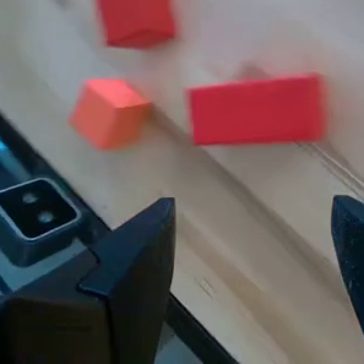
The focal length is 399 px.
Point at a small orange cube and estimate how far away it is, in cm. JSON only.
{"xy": [110, 113], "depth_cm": 22.0}
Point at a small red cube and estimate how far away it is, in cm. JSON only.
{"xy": [135, 11], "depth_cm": 19.9}
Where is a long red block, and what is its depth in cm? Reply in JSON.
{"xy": [256, 109], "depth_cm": 18.2}
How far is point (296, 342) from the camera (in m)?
0.224
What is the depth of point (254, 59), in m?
0.207
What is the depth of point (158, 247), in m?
0.083
